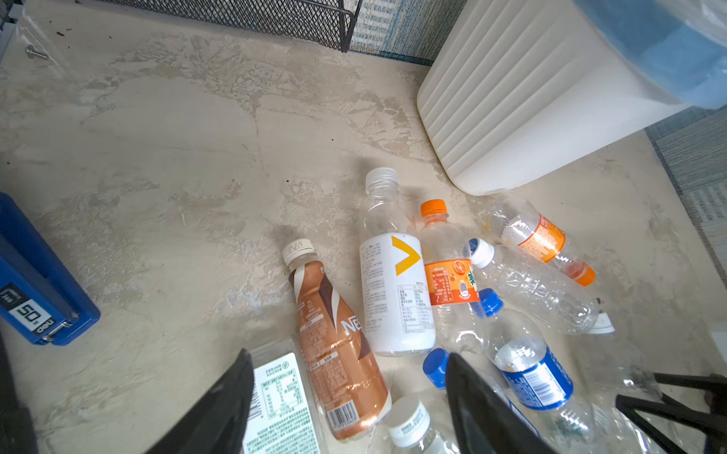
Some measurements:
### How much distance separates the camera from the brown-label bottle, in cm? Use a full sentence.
The z-distance from the camera to the brown-label bottle is 21.7 cm.

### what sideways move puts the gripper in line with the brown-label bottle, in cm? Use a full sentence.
To line the gripper up with the brown-label bottle, it needs to move 0.7 cm to the left.

